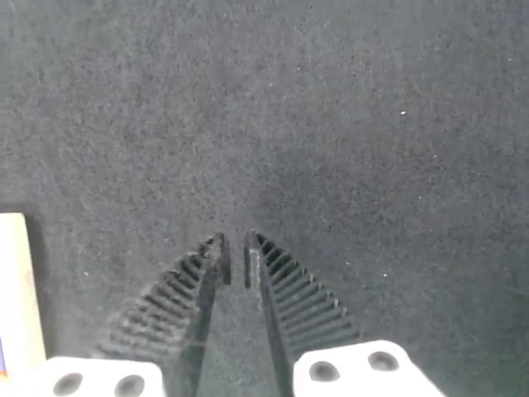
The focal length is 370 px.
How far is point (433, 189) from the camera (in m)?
0.14
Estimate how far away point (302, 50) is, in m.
0.14
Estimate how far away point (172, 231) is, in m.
0.14
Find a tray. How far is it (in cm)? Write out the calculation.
Pixel: (12, 289)
Edges: (23, 214), (23, 371)
Span in pixels = 371 - 214 = 157 px
Actual span ≈ 5.9 cm
Depth = focal length * actual span / span in pixels = 370 * 5.9 / 157 = 13.9 cm
